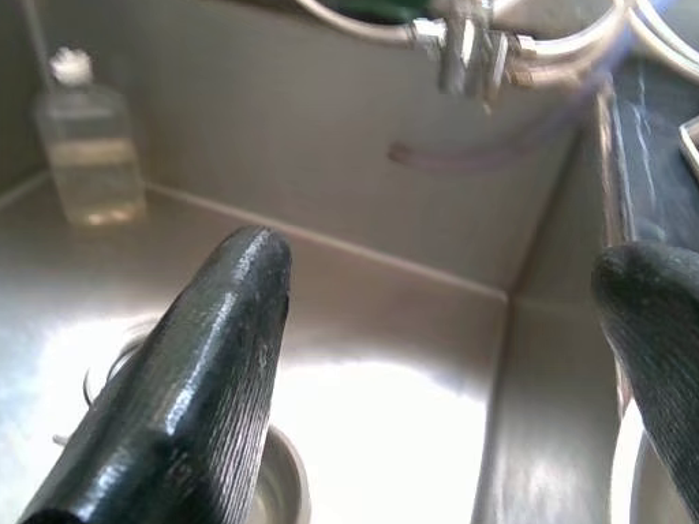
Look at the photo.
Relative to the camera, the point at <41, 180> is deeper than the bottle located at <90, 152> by 7.8 cm.
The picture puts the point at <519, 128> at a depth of 41.3 cm.
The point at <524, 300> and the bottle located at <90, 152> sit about 40.7 cm from each other.
